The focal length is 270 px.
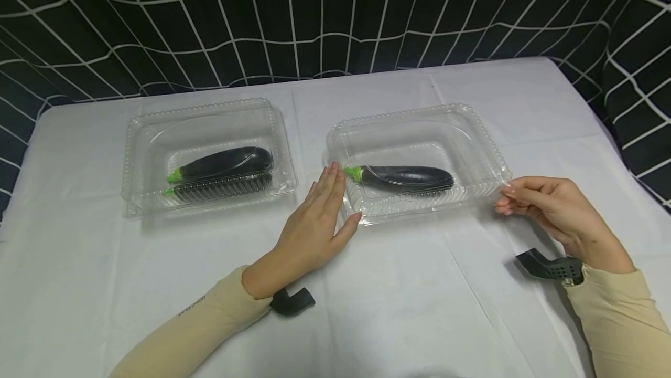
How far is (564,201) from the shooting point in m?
0.327

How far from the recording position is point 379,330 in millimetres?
347

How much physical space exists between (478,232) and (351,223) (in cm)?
21.1

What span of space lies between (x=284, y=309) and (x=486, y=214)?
32.7 cm

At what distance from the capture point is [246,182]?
0.399m

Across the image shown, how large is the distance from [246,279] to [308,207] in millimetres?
116

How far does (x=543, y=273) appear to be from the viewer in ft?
1.098

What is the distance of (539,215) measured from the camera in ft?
1.211

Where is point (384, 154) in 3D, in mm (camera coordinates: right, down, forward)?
(108, -68, 458)

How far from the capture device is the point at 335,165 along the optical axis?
0.369 m

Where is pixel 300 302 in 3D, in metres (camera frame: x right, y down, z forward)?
(-0.024, 0.153, 0.338)

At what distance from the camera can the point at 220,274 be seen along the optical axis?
0.378 m

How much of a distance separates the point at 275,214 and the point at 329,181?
0.111 m

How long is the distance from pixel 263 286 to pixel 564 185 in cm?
38.7

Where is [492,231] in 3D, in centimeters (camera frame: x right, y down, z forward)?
(25.3, 6.7, 40.2)

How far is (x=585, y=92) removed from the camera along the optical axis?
550 millimetres

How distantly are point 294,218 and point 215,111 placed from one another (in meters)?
0.211

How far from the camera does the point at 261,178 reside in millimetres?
403
